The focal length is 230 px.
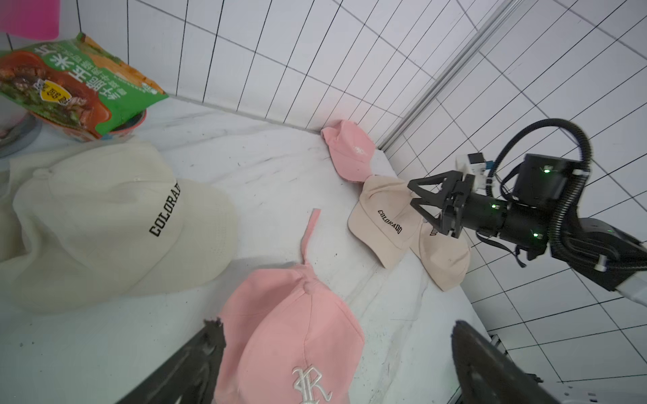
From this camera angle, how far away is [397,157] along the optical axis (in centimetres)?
90.8

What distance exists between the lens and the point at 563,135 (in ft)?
1.826

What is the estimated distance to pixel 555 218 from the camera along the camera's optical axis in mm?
292

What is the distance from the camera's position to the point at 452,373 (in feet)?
1.634

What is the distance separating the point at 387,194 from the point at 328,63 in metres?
0.360

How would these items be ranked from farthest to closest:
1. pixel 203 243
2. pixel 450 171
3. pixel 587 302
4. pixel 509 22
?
1. pixel 509 22
2. pixel 587 302
3. pixel 450 171
4. pixel 203 243

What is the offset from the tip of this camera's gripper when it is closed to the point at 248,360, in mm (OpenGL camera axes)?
(-87, -103, -140)

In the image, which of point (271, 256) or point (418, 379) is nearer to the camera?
point (271, 256)

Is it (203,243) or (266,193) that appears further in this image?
(266,193)

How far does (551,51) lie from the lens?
57.5 centimetres

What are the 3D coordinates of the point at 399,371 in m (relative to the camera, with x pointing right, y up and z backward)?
(0.124, -0.296, -0.423)

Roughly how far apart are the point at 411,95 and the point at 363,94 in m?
0.199

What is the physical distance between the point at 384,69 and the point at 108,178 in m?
0.670

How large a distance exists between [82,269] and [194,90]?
0.415 metres

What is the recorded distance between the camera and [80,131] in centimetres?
27.9

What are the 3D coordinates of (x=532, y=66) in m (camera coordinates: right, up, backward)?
(0.532, 0.338, -0.602)

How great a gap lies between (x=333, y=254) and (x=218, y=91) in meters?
0.447

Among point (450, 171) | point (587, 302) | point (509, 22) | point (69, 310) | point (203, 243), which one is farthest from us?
point (509, 22)

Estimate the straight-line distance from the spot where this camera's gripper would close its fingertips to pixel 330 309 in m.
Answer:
0.217

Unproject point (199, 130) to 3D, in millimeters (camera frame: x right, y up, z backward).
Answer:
(-265, 134, -452)

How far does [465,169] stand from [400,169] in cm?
49.0

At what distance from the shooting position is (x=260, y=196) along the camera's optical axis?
0.452m

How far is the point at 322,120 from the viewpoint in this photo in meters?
0.728

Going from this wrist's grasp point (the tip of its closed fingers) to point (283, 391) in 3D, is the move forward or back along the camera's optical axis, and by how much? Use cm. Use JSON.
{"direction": "forward", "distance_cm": 15.3}

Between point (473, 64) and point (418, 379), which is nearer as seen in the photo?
point (418, 379)

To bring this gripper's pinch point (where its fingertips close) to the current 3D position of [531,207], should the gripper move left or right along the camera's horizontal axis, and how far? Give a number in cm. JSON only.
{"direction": "right", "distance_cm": 27.9}

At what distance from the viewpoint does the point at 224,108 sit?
559 millimetres
